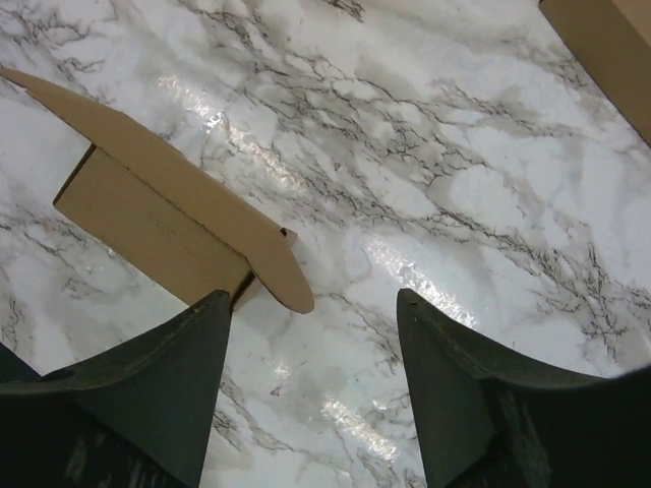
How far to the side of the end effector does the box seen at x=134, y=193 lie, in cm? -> 9.5 cm left
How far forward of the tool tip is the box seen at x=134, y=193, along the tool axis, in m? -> 0.075 m
